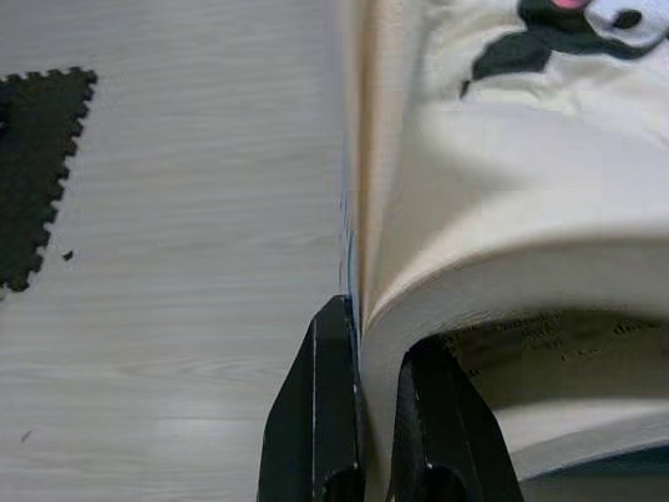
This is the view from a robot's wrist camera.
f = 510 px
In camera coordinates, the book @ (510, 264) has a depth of 0.076 m.
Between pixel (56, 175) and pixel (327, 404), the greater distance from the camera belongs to pixel (56, 175).
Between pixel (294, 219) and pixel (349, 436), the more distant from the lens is pixel (294, 219).
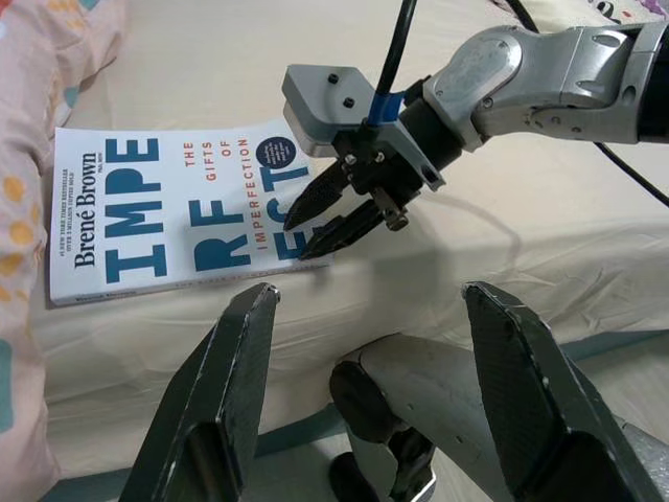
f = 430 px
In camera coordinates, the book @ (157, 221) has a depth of 0.307 m.
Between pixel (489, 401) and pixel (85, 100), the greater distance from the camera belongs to pixel (85, 100).
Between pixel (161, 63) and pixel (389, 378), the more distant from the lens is pixel (161, 63).
